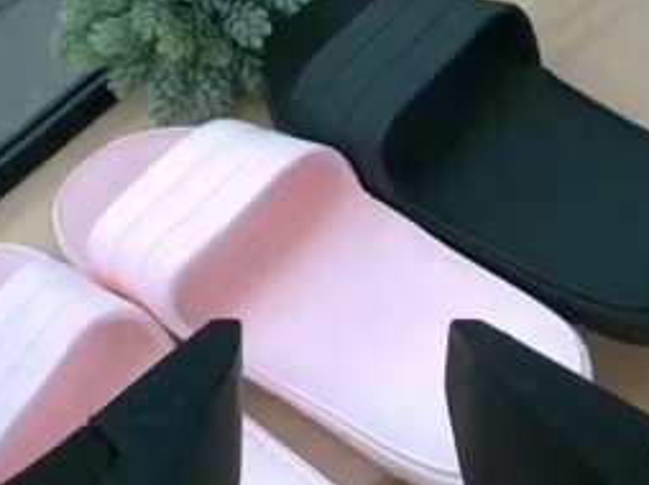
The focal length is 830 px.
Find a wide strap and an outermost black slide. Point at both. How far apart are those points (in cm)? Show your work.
Wide strap: pixel (195, 195), depth ≈ 33.6 cm
Outermost black slide: pixel (586, 208), depth ≈ 30.7 cm
Difference across the image ≈ 14.8 cm
Depth difference = 33.6 - 30.7 = 2.9 cm
Total distance = sqrt(difference across the image^2 + depth difference^2) = sqrt(14.8^2 + 2.9^2) = 15.1 cm
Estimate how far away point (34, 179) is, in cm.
51.3
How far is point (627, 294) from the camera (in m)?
0.281
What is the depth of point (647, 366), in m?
0.334
